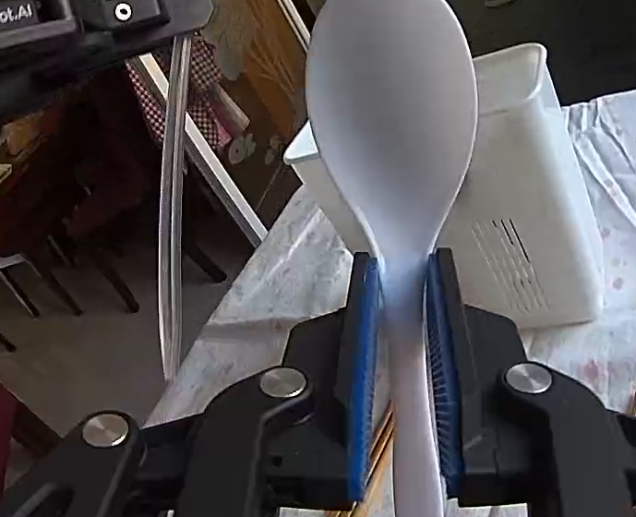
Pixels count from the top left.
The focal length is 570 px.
<question>hey which is further back, the point at x=292, y=256 or the point at x=384, y=121
Tell me briefly.</question>
<answer>The point at x=292, y=256, by depth.</answer>
<question>Under 48 centimeters from the camera, the point at x=510, y=199? (Y/N)</question>
<answer>Y</answer>
<question>What's the spatial distance between the point at x=594, y=314 and the point at x=510, y=199? Tell me briefly.</question>
<answer>That's roughly 10.3 centimeters.</answer>
<question>how far is it the point at x=292, y=256 to the point at x=384, y=121
Tell me briefly.</question>
<answer>About 42.4 centimeters.</answer>
<question>The point at x=414, y=219 — depth? Tell me briefly.</question>
<answer>Somewhere near 12.8 centimeters.</answer>
<question>Can you measure the point at x=281, y=414 to the point at x=414, y=219? Tell me briefly.</question>
<answer>6.3 centimeters or so.</answer>
<question>i need the depth for the point at x=594, y=314
Tell me briefly.</question>
<answer>Depth: 30.8 centimeters.</answer>
<question>Is the point at x=281, y=414 nearer than 20 centimeters to the camera or not? (Y/N)</question>
<answer>Y</answer>
